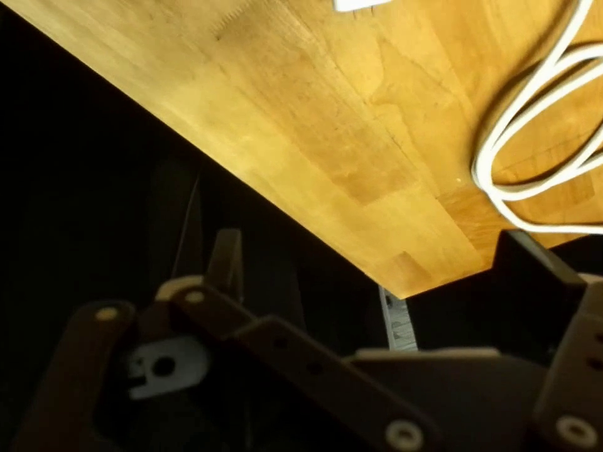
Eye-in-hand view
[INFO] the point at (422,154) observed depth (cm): 46
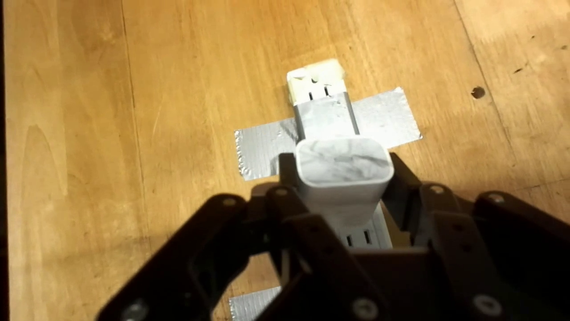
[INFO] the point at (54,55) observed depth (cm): 38
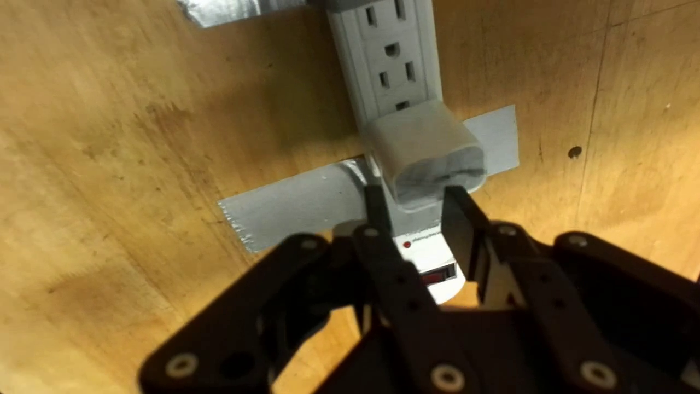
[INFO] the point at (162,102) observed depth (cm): 20
